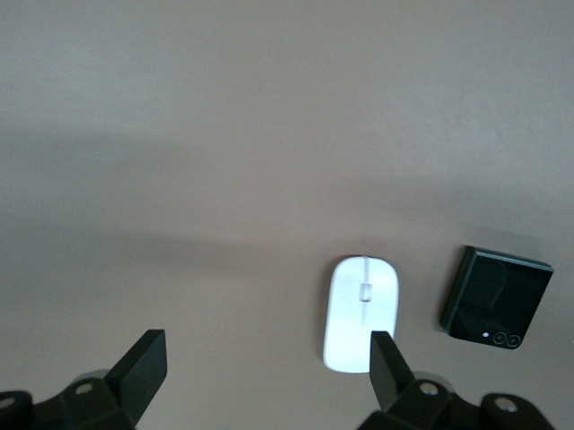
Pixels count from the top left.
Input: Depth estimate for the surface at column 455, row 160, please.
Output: Its depth is about 11.2 in.
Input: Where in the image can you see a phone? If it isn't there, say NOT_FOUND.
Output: column 495, row 297
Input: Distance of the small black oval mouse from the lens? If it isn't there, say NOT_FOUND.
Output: NOT_FOUND
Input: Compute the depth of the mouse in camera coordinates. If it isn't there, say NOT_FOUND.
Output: About 11.3 in from the camera.
